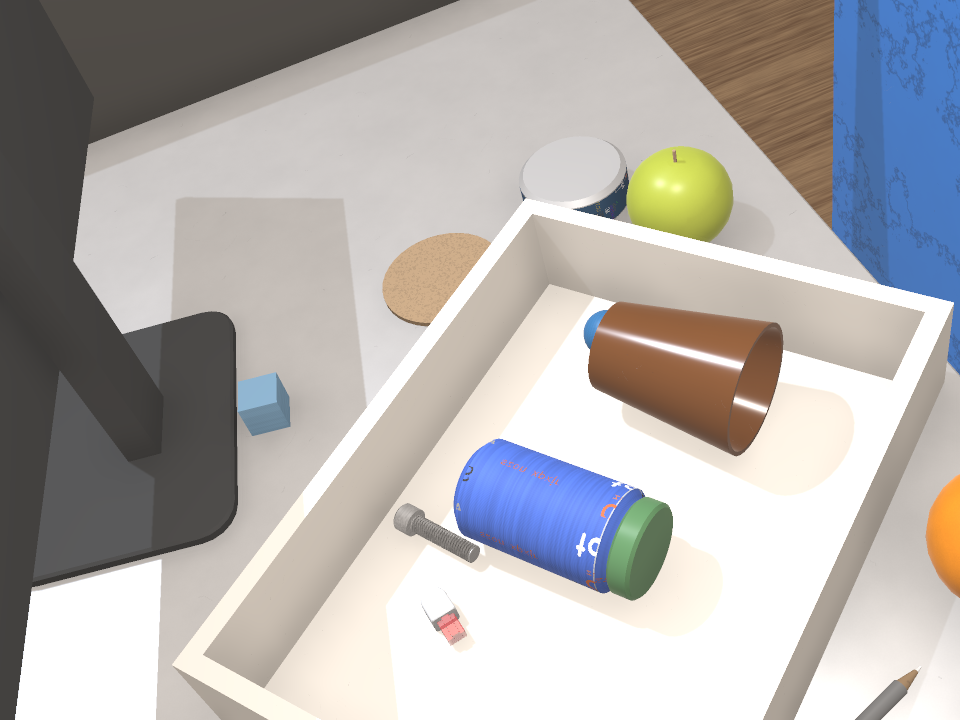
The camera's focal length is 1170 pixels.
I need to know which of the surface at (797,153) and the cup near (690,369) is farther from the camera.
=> surface at (797,153)
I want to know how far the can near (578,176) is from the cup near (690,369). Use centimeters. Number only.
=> 25.6
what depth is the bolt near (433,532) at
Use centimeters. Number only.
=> 74.3
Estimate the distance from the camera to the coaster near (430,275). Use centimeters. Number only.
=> 91.6
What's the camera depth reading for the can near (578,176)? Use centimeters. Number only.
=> 90.7
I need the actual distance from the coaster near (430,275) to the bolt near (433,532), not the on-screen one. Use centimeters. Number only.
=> 24.7
